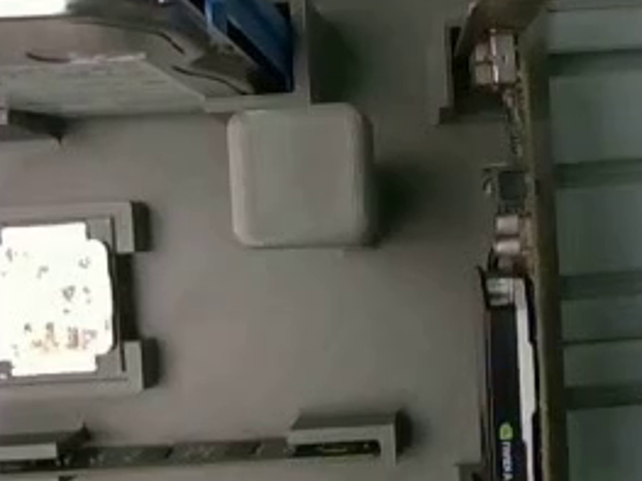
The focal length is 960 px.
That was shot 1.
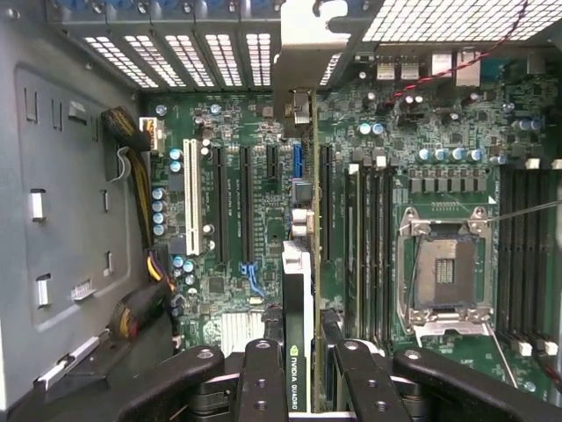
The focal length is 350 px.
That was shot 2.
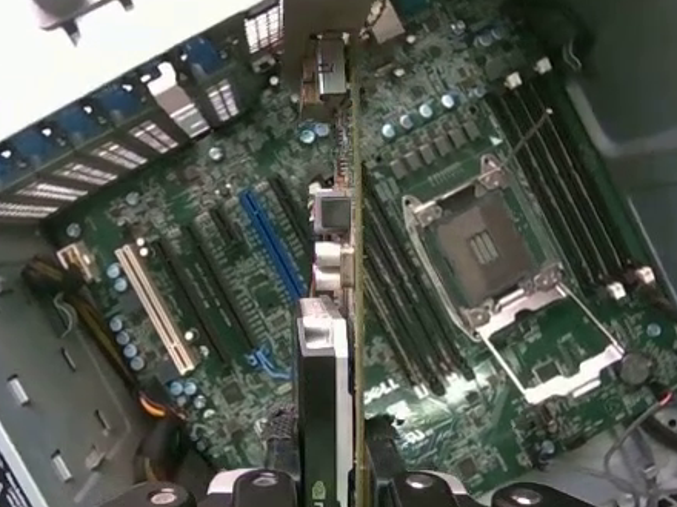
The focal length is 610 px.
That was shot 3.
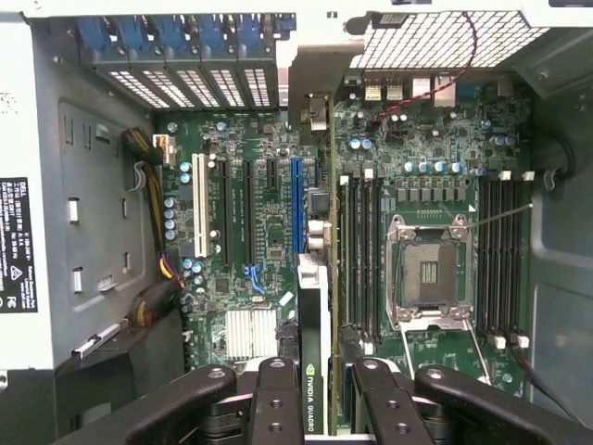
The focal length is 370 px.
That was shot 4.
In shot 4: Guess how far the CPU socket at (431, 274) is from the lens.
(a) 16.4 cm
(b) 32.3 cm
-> b
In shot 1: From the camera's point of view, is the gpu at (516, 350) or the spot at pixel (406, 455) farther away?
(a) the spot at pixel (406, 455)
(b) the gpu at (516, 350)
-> a
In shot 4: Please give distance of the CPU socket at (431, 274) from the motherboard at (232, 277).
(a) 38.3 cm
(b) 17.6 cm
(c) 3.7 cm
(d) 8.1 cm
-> b
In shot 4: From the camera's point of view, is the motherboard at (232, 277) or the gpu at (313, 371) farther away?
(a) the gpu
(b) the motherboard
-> b
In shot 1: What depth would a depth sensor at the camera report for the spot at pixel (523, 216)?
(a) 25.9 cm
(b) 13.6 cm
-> a
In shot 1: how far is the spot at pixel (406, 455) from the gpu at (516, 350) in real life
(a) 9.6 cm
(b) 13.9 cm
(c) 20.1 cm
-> a
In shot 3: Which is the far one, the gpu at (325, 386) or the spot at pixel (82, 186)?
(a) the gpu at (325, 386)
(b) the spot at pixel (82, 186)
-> b
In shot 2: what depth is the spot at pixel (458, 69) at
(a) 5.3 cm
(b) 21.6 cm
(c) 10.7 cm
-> b
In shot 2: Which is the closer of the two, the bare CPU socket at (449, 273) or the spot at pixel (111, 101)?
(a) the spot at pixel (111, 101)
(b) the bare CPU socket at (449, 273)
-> a
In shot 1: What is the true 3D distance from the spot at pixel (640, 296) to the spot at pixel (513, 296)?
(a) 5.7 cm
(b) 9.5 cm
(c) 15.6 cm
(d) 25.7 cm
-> b
